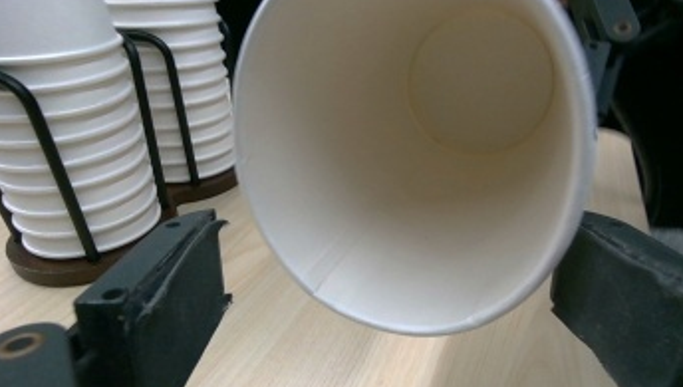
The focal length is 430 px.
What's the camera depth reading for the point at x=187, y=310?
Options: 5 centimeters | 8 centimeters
8 centimeters
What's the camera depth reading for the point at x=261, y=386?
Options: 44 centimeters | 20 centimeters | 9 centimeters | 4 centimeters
20 centimeters
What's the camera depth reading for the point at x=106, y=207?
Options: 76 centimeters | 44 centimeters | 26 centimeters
26 centimeters
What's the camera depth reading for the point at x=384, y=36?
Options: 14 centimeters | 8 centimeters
14 centimeters
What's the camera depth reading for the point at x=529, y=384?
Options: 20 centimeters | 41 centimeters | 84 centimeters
20 centimeters
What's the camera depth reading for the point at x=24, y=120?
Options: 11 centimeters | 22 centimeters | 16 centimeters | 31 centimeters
22 centimeters
